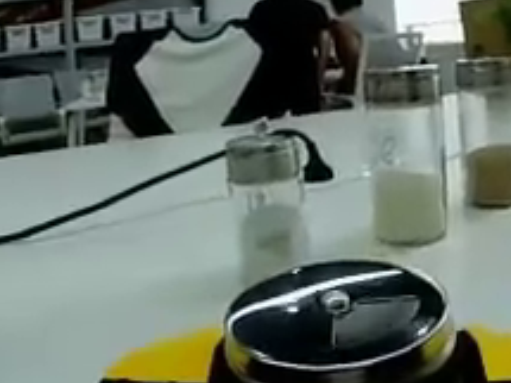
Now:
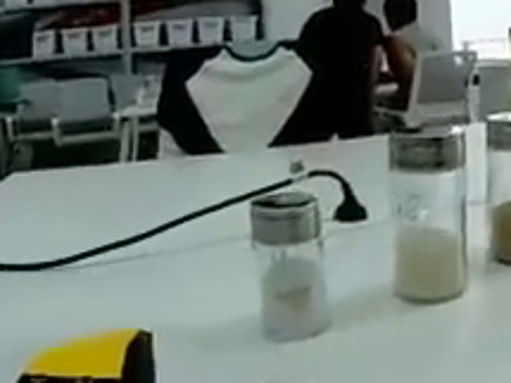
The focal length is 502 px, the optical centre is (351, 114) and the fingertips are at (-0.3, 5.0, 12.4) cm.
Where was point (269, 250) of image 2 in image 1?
[246, 195]
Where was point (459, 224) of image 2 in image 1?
[438, 166]
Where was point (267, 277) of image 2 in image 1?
[245, 225]
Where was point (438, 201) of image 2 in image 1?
[413, 144]
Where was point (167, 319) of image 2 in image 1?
[140, 281]
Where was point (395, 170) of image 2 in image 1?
[371, 106]
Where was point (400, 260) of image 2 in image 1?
[379, 203]
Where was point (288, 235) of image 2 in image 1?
[266, 172]
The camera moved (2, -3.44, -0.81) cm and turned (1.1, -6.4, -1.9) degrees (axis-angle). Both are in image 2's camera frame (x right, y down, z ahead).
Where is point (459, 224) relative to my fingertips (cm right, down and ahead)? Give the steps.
Same point in image 1: (438, 166)
Lens distortion: too large to triangulate
Estimated depth ≈ 34.4 cm
Right of the camera ≈ 7.7 cm
Down from the camera ≈ 7.8 cm
Offset = (right, down, depth) - fingertips = (7.7, 7.8, 34.4) - (-0.3, 5.0, 12.4) = (8.0, 2.8, 22.0) cm
Between the fingers? no
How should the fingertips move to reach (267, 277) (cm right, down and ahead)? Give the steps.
Same point in image 1: (245, 225)
Lens distortion: too large to triangulate
Estimated depth ≈ 29.6 cm
Right of the camera ≈ -5.2 cm
Down from the camera ≈ 10.1 cm
Offset = (right, down, depth) - fingertips = (-5.2, 10.1, 29.6) - (-0.3, 5.0, 12.4) = (-4.9, 5.1, 17.2) cm
Between the fingers? no
